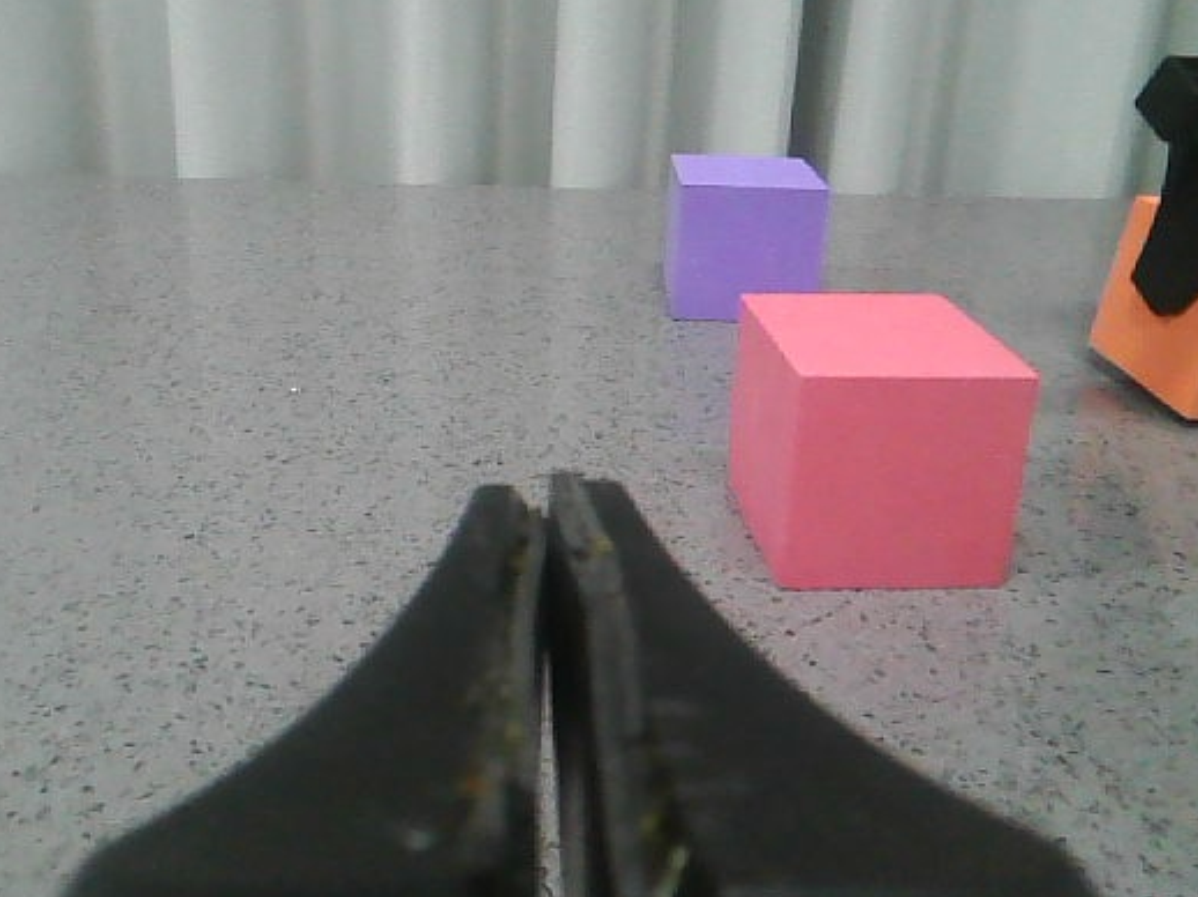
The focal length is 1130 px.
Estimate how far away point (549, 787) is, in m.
0.22
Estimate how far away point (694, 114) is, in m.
0.72
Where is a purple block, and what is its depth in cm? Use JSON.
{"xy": [750, 213], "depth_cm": 46.6}
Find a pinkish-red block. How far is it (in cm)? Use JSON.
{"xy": [882, 414], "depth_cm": 27.9}
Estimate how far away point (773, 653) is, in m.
0.27
